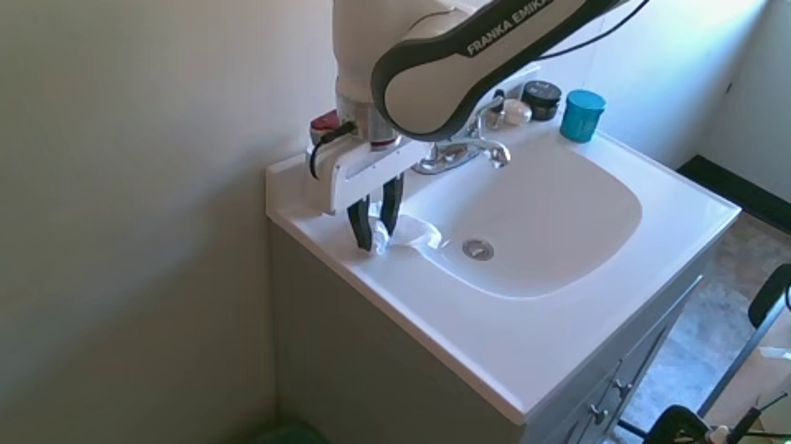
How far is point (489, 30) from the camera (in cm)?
56.1
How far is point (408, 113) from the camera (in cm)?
60.8
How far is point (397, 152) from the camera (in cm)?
81.1
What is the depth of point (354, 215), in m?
0.83
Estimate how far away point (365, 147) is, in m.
0.76
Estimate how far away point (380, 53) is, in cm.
68.1
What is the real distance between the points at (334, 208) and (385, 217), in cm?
14.3
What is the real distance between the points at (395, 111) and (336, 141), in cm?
14.5
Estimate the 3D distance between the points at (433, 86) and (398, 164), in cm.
24.0
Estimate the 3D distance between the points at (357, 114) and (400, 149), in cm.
10.0
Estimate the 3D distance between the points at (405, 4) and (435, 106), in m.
0.14
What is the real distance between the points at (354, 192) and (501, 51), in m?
0.28
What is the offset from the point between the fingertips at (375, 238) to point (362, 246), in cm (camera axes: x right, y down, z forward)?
-1.5, 1.2, -2.5
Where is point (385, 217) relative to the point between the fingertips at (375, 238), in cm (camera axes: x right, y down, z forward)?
1.3, -3.0, 0.3
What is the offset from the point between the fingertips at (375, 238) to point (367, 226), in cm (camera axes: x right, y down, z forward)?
-0.7, -1.3, -4.9
